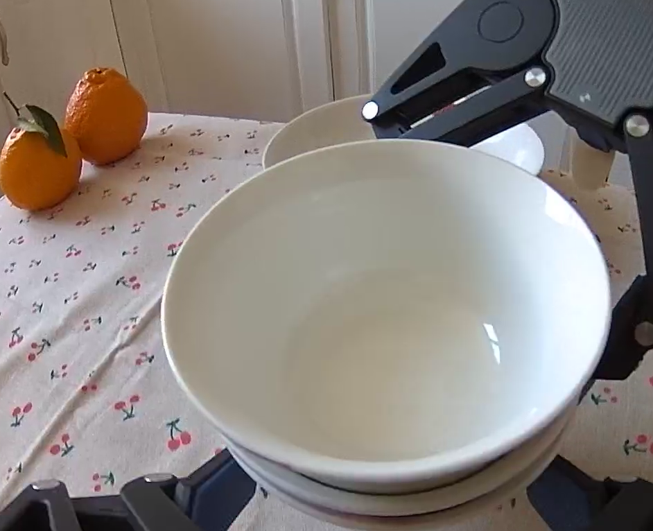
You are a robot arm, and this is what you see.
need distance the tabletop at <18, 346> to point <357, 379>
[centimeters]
25.3 centimetres.
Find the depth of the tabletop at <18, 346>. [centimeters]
28.7 centimetres.
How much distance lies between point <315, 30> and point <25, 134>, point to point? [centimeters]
75.4 centimetres.
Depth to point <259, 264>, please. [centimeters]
15.0 centimetres.
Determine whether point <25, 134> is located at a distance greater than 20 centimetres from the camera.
Yes.
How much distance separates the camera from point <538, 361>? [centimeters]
12.7 centimetres.
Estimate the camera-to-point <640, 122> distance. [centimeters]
13.0 centimetres.
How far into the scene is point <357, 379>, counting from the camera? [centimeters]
14.5 centimetres.
